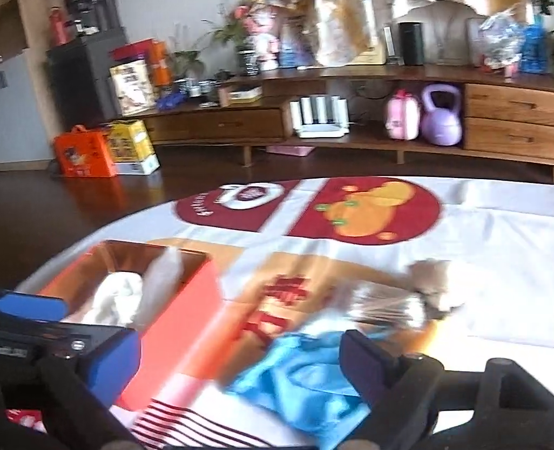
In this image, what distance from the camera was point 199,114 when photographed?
2.07 metres

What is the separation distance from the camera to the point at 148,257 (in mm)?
491

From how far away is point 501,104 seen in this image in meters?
1.45

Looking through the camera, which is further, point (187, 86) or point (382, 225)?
point (187, 86)

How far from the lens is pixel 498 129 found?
1503 mm

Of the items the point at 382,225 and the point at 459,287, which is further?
the point at 382,225

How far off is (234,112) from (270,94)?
205 mm

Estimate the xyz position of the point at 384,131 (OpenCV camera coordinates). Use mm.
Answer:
(526, -454, 1886)

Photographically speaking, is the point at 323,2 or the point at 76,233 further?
the point at 76,233

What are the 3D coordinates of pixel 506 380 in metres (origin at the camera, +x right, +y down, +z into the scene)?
(0.054, 0.035, 0.077)

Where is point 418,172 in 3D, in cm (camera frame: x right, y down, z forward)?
(66.8, -25.0, 181.4)

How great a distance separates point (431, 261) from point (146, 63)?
7.842 ft

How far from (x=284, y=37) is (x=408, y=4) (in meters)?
0.70

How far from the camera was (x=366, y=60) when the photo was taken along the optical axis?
1834 millimetres

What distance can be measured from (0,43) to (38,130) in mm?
1034

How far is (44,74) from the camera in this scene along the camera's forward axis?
247.3 centimetres

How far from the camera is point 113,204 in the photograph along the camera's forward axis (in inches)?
79.79

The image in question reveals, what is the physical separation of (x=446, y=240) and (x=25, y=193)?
9.298ft

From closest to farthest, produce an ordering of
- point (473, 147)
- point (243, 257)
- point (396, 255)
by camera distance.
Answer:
point (396, 255) < point (243, 257) < point (473, 147)

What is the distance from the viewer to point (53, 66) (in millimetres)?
2274

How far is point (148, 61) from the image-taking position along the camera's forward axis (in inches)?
90.37

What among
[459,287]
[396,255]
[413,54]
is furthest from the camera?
[413,54]

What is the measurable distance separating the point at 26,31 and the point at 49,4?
267mm
